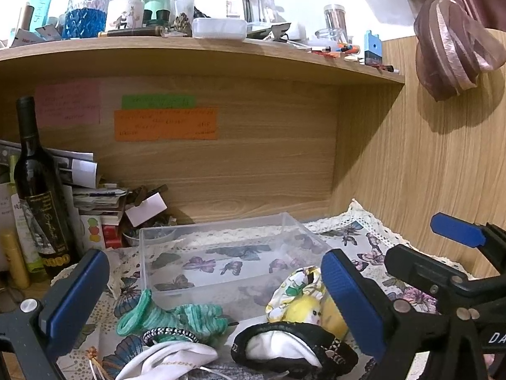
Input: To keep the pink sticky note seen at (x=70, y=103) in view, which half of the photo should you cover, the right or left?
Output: right
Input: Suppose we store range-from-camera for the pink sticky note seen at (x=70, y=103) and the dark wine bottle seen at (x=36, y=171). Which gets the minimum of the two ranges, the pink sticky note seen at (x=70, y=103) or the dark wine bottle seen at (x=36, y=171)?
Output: the dark wine bottle
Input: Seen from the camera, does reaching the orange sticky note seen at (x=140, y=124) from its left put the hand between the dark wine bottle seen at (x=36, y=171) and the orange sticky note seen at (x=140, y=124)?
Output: yes
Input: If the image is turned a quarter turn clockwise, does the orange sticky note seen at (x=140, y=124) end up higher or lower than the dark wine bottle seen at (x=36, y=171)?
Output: lower
